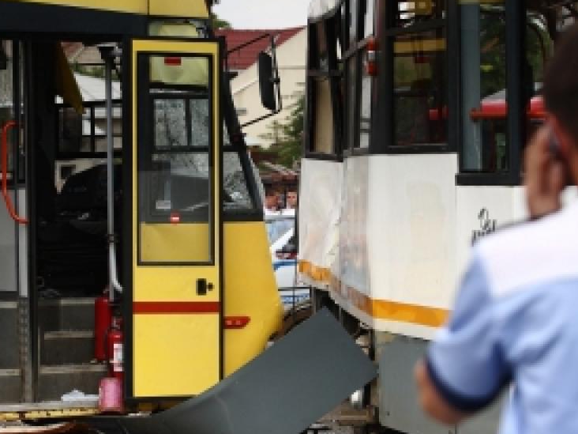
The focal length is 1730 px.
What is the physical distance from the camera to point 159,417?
10.2 m

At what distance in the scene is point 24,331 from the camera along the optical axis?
10651mm

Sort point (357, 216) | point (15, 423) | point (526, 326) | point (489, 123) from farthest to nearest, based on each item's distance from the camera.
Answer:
point (15, 423) → point (357, 216) → point (489, 123) → point (526, 326)

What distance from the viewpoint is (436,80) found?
9.58 m

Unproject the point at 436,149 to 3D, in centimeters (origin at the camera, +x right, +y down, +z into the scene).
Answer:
(81, -37, 952)

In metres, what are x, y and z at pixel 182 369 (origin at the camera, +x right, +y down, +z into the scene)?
(-0.63, 0.90, 10.26)

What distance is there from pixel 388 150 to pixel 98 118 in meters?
2.27

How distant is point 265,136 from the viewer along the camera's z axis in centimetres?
5510

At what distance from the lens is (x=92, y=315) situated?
1082 centimetres

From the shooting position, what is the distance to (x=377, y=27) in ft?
34.0

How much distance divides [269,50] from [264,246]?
4.76ft

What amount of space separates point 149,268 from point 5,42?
1.67 metres

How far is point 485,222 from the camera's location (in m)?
9.01

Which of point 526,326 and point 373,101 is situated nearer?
point 526,326

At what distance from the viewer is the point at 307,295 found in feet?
55.2

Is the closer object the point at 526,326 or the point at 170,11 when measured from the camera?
the point at 526,326

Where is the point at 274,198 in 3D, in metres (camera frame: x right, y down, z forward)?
(-0.28, -0.35, 33.62)

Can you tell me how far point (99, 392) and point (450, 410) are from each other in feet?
25.7

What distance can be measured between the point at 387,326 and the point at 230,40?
4957 cm

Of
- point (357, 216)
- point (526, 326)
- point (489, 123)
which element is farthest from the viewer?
point (357, 216)

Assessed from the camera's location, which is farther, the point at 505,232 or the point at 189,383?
the point at 189,383

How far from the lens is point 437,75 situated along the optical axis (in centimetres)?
956

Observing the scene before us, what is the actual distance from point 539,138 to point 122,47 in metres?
7.65
